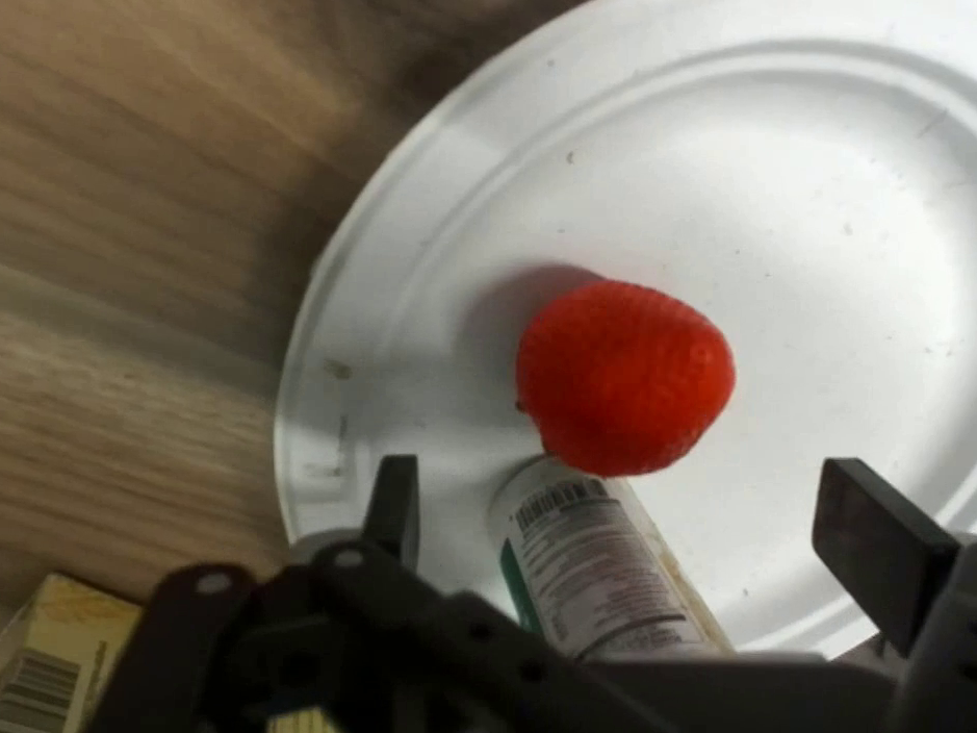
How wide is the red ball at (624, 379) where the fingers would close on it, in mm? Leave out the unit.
43
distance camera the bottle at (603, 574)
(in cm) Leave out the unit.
16.7
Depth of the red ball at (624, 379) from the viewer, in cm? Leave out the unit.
15.1
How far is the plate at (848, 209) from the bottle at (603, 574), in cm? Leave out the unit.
10.6
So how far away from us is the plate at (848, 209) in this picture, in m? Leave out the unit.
0.185
